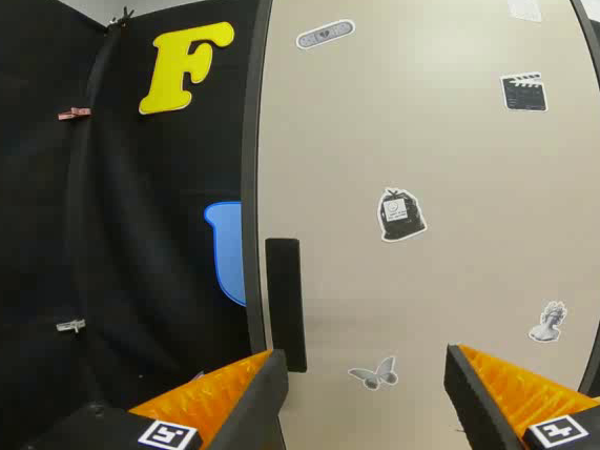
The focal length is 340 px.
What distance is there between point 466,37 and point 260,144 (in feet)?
0.81

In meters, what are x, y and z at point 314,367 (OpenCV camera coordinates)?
(0.010, 0.172, 0.335)

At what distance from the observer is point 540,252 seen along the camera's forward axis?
0.26 m

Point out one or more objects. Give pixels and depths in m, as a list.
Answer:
- black vertical handle (285, 303): 0.338 m
- shoe cabinet (436, 230): 0.290 m

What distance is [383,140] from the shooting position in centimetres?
30.1

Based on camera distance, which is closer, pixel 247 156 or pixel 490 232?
pixel 490 232

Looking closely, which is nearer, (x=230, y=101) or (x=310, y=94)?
(x=310, y=94)

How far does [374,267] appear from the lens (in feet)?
1.02

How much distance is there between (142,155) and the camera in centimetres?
86.4

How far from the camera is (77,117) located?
84.4cm

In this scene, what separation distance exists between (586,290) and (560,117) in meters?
0.20

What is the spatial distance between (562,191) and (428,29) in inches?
9.05

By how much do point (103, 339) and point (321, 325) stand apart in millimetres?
882

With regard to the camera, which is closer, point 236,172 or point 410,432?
point 410,432

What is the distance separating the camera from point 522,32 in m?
0.24

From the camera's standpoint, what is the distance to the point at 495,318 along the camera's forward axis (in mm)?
278

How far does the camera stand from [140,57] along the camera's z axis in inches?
33.90

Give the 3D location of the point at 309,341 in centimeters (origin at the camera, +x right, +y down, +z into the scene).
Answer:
(0.6, 13.5, 33.4)
